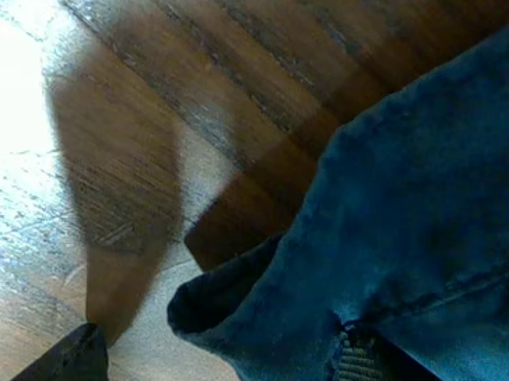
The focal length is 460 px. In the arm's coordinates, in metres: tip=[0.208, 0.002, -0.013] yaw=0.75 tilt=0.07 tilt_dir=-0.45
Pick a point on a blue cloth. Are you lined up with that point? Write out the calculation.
Blue cloth: at (474, 242)
Going straight down, the gripper lands at: (219, 346)
Offset right in the image ≈ 0.045 m
Offset up in the image ≈ 0.029 m
Image right, in the arm's axes = (cos(yaw), sin(yaw)) = (cos(0.75), sin(0.75)) = (0.732, 0.682)
Image up, in the arm's axes = (-sin(yaw), cos(yaw)) = (-0.682, 0.732)
Move = offset right · image right + offset up · image up = 0.045 · (0.732, 0.682) + 0.029 · (-0.682, 0.732) = (0.013, 0.052) m
Goal = tip + move = (0.208, 0.002) + (0.013, 0.052) = (0.221, 0.054) m
Length of the move = √(0.013² + 0.052²) = 0.054 m
Lined up (within 0.02 m)? 0.054 ≥ 0.02, so no
